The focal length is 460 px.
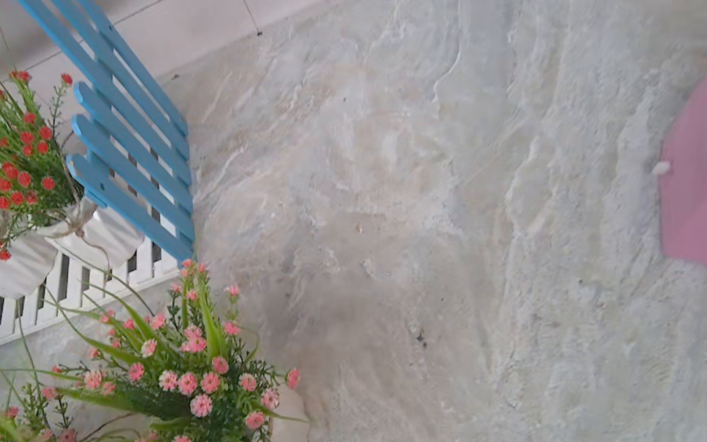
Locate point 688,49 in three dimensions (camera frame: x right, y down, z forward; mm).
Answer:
(272, -128, 429)

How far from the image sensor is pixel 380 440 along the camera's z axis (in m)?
0.338

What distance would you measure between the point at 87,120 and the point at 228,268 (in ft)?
0.572

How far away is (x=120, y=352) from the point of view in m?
0.261

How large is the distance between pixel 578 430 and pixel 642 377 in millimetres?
53

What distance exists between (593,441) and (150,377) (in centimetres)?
28.8

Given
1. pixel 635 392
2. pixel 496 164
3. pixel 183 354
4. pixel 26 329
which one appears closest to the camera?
pixel 183 354

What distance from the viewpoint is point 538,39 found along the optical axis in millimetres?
475

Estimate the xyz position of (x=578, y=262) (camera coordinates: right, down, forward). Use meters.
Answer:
(0.167, 0.032, 0.367)

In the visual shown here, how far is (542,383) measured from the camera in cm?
33.2

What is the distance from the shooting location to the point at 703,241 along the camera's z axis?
1.082 ft

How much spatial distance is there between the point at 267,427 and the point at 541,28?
0.428 m

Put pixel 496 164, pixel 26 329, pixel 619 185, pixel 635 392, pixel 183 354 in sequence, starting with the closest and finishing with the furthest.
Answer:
pixel 183 354 < pixel 635 392 < pixel 619 185 < pixel 496 164 < pixel 26 329

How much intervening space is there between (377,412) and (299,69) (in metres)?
0.372

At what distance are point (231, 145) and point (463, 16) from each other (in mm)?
278

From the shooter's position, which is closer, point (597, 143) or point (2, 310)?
point (597, 143)

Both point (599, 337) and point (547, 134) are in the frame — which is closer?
point (599, 337)

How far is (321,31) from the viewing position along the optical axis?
0.567 m

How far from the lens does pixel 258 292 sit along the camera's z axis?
425 millimetres

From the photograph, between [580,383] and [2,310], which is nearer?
[580,383]

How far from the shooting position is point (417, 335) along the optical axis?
14.54 inches

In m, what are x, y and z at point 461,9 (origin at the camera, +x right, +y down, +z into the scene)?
(0.107, -0.203, 0.520)

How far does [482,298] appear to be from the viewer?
0.371 metres
